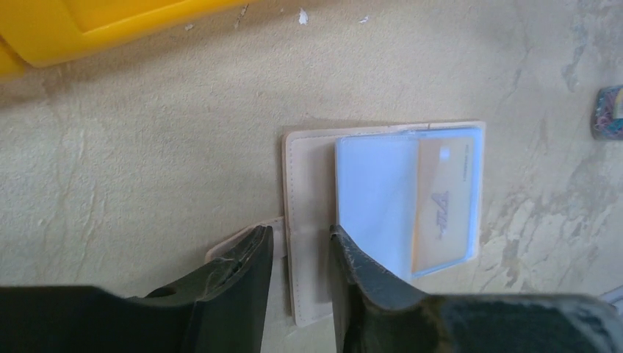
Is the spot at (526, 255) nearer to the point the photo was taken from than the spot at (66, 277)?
Nope.

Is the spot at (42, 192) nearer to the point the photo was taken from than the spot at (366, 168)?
Yep.

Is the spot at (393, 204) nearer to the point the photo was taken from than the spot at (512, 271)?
Yep.

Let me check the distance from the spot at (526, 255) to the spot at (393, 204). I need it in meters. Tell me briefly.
About 0.196 m, straight-line.

